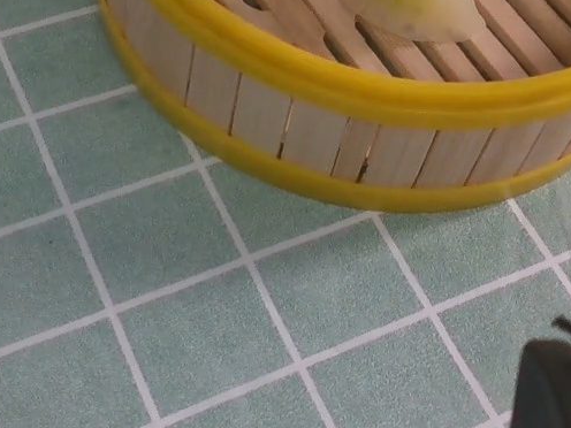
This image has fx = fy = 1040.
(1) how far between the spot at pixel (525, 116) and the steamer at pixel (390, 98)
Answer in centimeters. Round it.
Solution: Approximately 4 cm.
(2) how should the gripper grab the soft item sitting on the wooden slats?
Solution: gently, with a light grip
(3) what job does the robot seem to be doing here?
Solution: probably moving food in or out of a basket
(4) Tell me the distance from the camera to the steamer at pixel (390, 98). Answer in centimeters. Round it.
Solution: Approximately 31 cm.
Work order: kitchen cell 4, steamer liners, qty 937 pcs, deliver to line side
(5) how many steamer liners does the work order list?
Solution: 937 pcs
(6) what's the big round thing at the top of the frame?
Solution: a bamboo steamer basket
